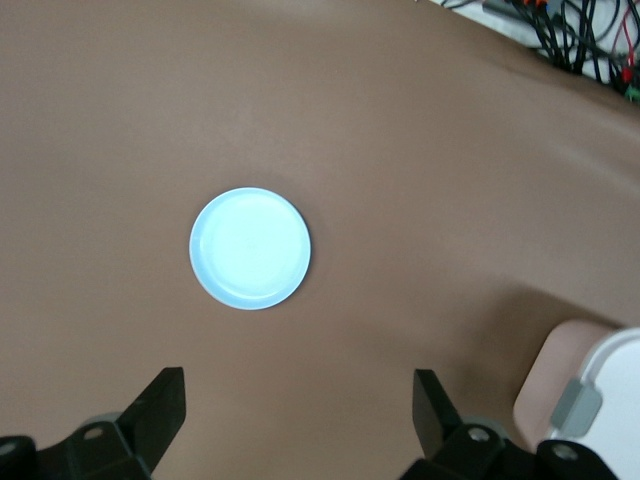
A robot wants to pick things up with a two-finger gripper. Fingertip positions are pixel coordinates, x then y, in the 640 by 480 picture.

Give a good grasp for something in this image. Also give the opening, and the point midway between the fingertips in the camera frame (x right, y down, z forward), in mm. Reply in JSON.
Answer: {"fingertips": [[186, 225], [221, 233]], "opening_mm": 57, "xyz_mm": [-185, -23, 602]}

